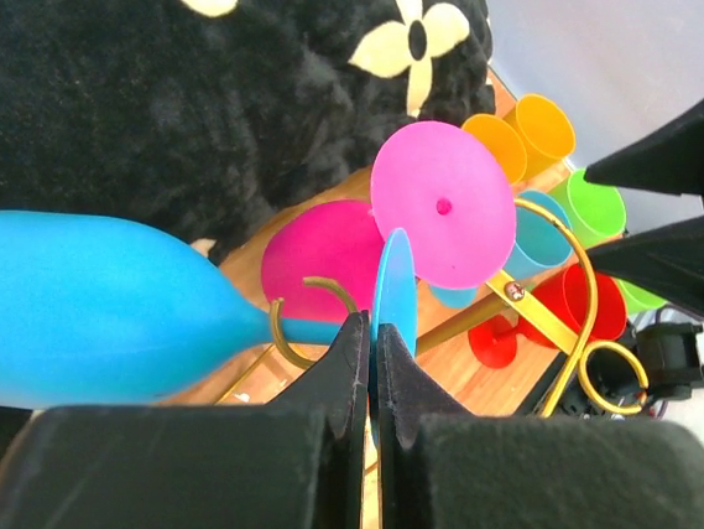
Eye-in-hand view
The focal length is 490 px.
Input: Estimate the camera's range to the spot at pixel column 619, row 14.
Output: Seen from the camera, the spot at pixel column 619, row 14 lies at a depth of 67.9 cm.
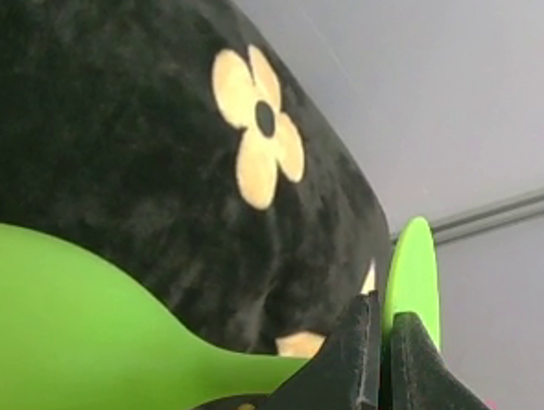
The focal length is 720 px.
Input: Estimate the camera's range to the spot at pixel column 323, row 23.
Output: Seen from the camera, the spot at pixel column 323, row 23 lies at a depth of 69.4 cm.
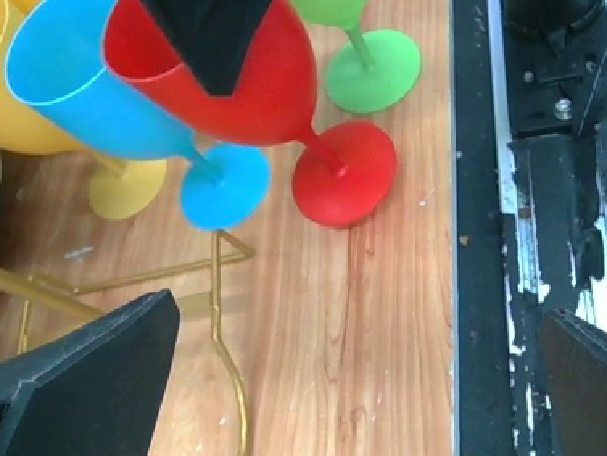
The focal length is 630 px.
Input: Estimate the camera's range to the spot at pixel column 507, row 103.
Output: Seen from the camera, the spot at pixel column 507, row 103 lies at a depth of 40.6 cm.
